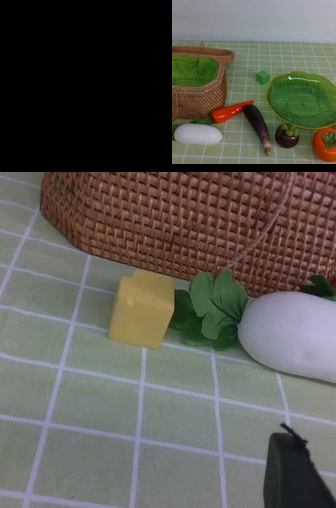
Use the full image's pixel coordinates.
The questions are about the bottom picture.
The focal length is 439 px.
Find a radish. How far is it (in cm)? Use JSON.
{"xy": [323, 340], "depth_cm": 27.1}
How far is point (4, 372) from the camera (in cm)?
22.7
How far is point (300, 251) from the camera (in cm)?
30.8
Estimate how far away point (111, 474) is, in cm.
20.9
